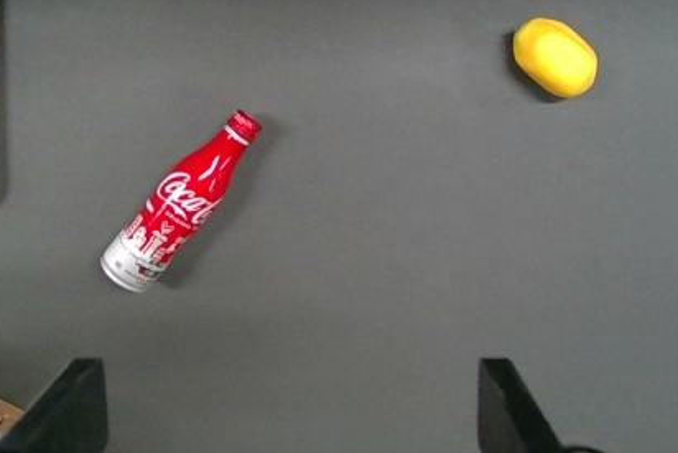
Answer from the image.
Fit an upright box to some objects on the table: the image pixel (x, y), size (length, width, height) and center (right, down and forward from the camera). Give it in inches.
yellow lemon: [560, 60]; [3.1, 2.1, 1.7]; [7.7, -6.1, 22.5] in
red coca-cola bottle: [186, 196]; [7.7, 2.0, 1.7]; [-5.6, -0.9, 23.1] in

